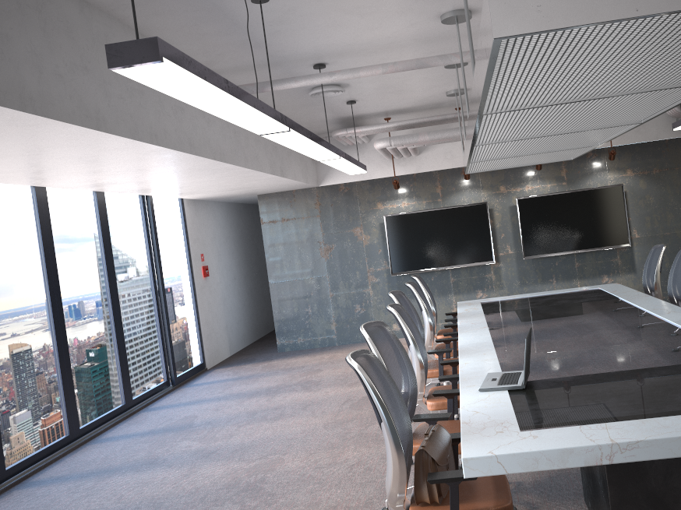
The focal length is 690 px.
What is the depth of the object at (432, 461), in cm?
327.3
